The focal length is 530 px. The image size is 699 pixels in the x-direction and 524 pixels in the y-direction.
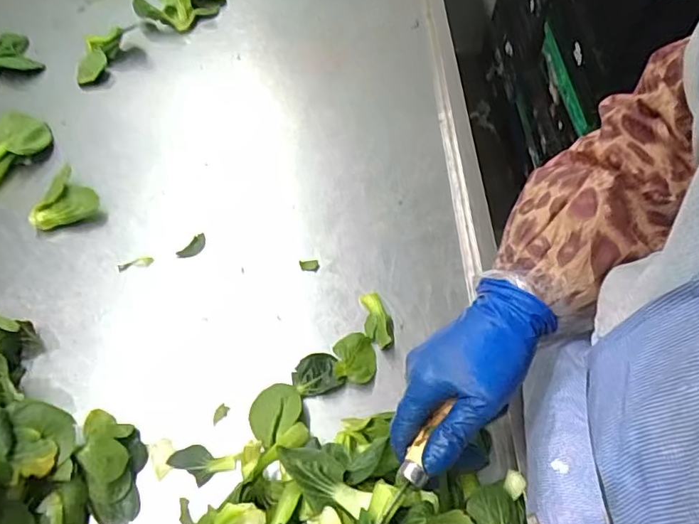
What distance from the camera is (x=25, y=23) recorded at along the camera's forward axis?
2.194ft

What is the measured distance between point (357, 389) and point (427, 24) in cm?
51.5

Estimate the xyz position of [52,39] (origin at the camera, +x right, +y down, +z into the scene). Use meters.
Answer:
(-0.362, -0.271, 0.664)

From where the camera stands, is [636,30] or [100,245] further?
[636,30]

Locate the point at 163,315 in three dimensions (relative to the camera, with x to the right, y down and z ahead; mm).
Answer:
(-165, 48, 476)

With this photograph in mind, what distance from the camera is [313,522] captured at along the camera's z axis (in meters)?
0.34

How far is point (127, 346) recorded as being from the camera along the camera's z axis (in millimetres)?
463

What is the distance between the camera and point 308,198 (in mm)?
547

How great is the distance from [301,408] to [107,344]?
0.587 feet

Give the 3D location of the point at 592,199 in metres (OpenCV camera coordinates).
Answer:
(0.153, -0.039, 0.333)

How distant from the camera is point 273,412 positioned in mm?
425

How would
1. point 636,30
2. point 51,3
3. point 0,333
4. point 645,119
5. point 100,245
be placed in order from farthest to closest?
point 636,30
point 51,3
point 100,245
point 0,333
point 645,119

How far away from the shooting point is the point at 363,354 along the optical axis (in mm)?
446

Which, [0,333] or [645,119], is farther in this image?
[0,333]

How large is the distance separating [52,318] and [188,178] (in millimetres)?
189

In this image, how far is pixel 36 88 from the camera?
2.042 feet

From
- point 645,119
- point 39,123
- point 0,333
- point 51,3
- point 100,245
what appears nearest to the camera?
point 645,119

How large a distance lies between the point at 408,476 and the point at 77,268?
14.31 inches

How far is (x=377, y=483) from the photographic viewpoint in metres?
0.36

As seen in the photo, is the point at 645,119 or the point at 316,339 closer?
the point at 645,119

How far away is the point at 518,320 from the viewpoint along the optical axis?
12.91 inches

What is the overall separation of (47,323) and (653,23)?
1335 millimetres

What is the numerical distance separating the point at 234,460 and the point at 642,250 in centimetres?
32.3
